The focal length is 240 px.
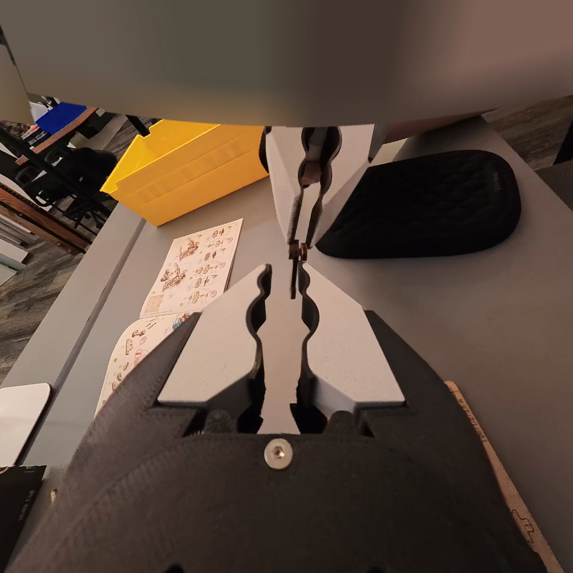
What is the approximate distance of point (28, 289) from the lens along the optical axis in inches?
104.72

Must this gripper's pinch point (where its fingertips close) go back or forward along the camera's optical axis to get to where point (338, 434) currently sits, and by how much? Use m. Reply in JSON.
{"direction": "back", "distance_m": 0.096}

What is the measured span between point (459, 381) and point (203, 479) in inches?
7.01

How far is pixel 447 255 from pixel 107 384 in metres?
0.384

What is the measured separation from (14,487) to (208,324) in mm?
334

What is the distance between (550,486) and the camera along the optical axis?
0.125 metres

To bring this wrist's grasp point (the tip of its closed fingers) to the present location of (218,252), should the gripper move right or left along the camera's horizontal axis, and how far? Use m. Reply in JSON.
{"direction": "left", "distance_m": 0.098}

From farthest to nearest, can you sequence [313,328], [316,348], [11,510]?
[11,510]
[313,328]
[316,348]

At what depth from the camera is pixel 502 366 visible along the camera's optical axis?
0.158 meters

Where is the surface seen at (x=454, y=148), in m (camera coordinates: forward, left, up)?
(0.274, -0.192, 0.157)

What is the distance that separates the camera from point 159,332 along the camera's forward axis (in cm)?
28.6

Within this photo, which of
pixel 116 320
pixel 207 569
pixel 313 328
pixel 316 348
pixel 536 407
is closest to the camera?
pixel 207 569

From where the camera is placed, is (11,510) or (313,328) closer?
(313,328)

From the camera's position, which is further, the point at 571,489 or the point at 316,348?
the point at 571,489

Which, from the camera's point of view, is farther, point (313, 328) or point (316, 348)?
point (313, 328)

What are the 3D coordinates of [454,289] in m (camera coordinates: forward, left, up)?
(0.195, -0.136, -0.002)

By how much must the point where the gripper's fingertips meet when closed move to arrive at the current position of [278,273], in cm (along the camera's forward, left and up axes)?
(12.8, 0.8, 0.0)

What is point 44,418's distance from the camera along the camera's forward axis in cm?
31.2

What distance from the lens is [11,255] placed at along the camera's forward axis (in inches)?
120.14

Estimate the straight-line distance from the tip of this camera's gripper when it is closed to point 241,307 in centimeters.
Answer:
6.2

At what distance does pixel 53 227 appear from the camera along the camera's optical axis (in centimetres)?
191.3

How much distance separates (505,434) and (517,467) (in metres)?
0.015

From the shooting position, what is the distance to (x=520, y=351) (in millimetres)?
158

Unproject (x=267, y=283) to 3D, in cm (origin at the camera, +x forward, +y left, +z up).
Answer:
(12.5, 1.0, 0.2)

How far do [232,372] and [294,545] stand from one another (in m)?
0.040

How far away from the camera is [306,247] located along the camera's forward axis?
0.138 metres

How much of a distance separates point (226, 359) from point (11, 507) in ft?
1.137
